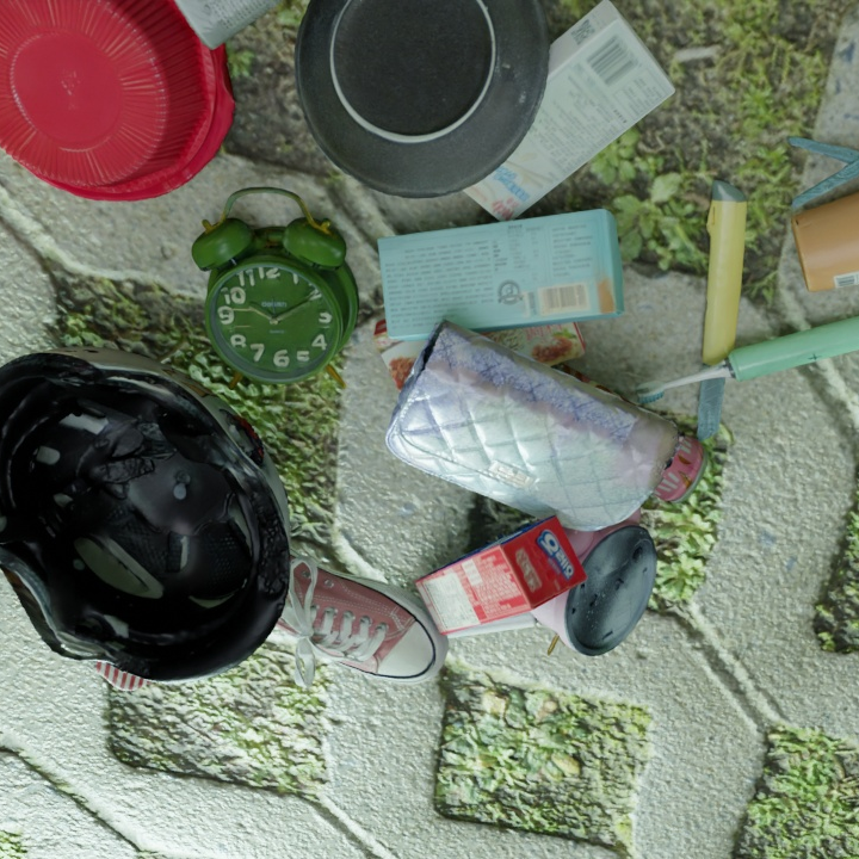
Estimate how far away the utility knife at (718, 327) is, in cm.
85.7
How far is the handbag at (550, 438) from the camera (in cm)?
80.2
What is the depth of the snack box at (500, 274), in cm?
80.1
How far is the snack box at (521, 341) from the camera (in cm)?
86.2
